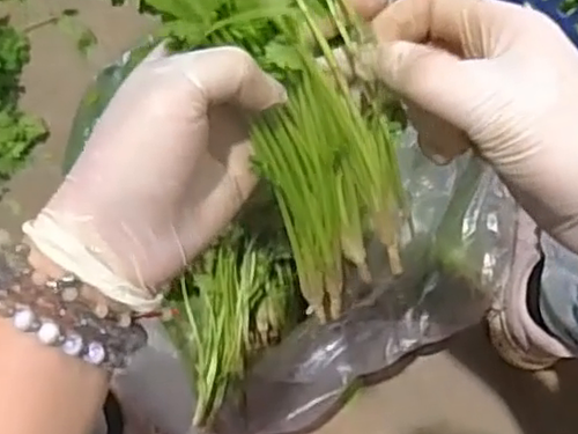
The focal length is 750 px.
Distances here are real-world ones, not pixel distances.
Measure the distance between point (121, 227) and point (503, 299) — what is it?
0.564m

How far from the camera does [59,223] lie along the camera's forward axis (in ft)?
0.926

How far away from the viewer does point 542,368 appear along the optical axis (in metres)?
0.775

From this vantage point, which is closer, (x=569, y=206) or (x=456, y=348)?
(x=569, y=206)

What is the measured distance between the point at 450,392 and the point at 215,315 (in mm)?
263

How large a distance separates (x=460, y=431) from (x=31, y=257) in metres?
0.600

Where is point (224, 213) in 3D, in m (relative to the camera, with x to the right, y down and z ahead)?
(-0.028, -0.002, 0.326)

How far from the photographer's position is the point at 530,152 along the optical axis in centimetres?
27.8

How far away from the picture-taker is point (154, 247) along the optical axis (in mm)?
294

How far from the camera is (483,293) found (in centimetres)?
73.6

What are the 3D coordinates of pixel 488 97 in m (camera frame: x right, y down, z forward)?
(0.073, -0.043, 0.274)

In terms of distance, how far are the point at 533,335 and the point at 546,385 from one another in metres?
0.107

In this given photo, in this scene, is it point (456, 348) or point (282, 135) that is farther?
point (456, 348)

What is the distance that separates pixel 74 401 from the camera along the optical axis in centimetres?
29.0

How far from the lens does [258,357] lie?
27.92 inches

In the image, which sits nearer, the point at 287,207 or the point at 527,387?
the point at 287,207

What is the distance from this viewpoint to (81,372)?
292mm

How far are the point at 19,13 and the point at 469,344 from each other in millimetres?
594

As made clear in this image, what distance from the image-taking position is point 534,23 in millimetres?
294

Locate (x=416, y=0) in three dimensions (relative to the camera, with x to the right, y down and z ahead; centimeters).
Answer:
(5.3, -9.0, 31.0)

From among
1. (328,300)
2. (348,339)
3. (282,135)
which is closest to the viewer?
(282,135)

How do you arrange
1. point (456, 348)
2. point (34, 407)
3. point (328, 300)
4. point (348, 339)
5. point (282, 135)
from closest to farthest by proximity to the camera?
point (34, 407) → point (282, 135) → point (328, 300) → point (348, 339) → point (456, 348)
